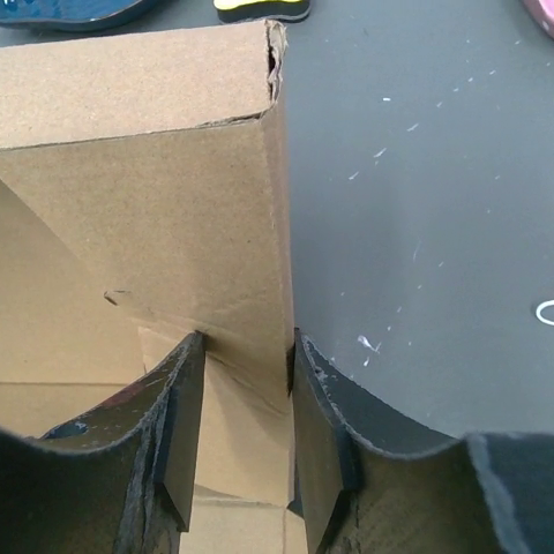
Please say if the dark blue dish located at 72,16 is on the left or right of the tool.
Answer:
The answer is left.
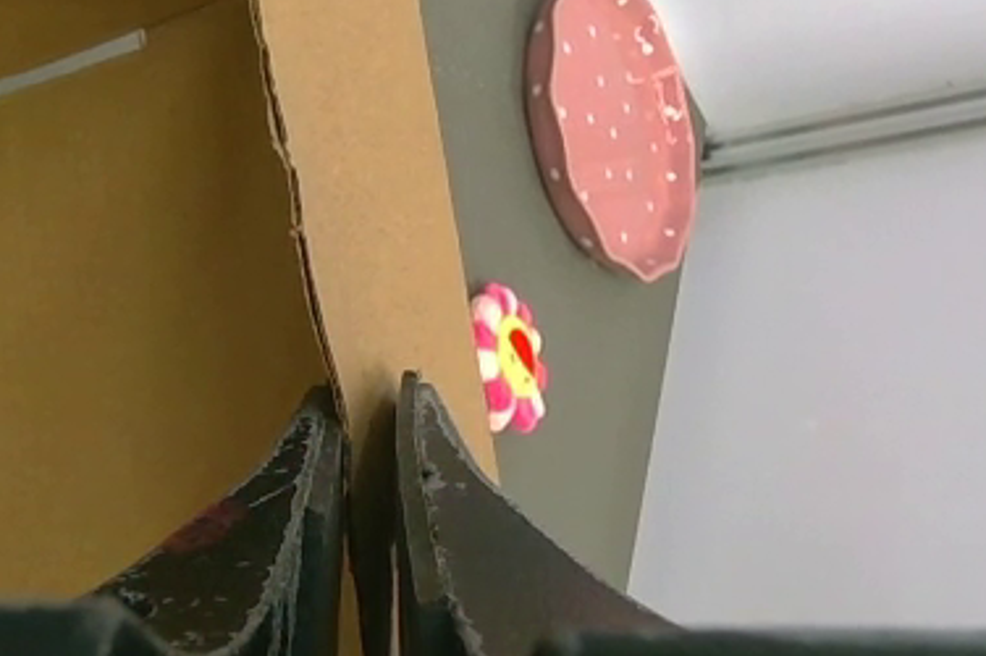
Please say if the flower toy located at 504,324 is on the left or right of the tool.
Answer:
The answer is right.
